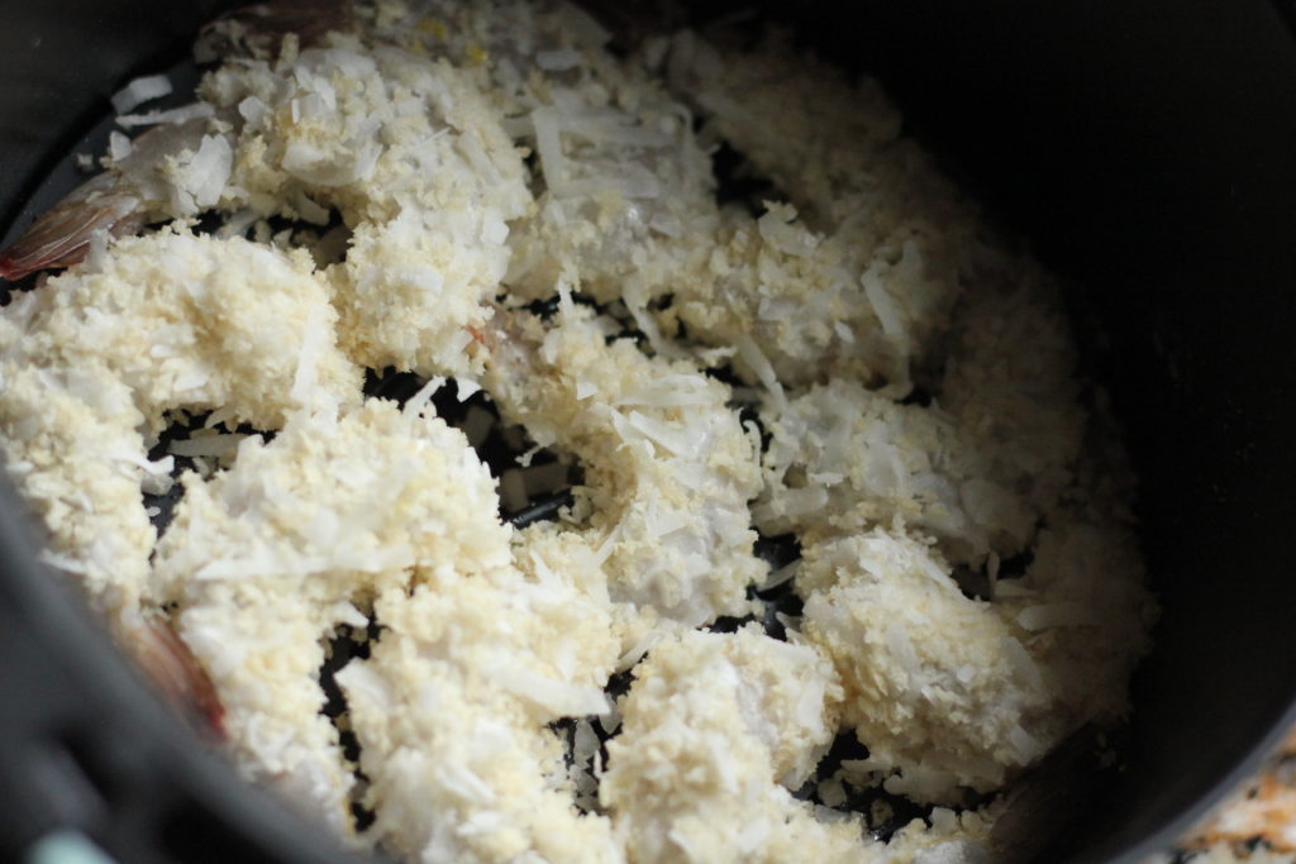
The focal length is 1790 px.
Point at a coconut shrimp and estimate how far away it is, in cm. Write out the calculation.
Pixel: (317, 572)
Endpoints: (230, 746), (410, 413)
Apparent span = √((410 − 230)² + (746 − 413)²) = 379 px
Real span ≈ 6.3 cm
Depth = focal length × real span ÷ apparent span = 1790 × 6.3 ÷ 379 = 29.8 cm
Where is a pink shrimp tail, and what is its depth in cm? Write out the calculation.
Pixel: (179, 676)
Endpoints: (143, 628), (224, 738)
Apparent span = √((224 − 143)² + (738 − 628)²) = 137 px
Real span ≈ 2.2 cm
Depth = focal length × real span ÷ apparent span = 1790 × 2.2 ÷ 137 = 28.7 cm
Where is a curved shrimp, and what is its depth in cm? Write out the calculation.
Pixel: (639, 462)
Endpoints: (525, 314), (746, 609)
Apparent span = √((746 − 525)² + (609 − 314)²) = 369 px
Real span ≈ 6.8 cm
Depth = focal length × real span ÷ apparent span = 1790 × 6.8 ÷ 369 = 33.0 cm
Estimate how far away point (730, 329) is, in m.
0.35
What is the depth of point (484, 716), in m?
0.29
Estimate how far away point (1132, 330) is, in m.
0.36
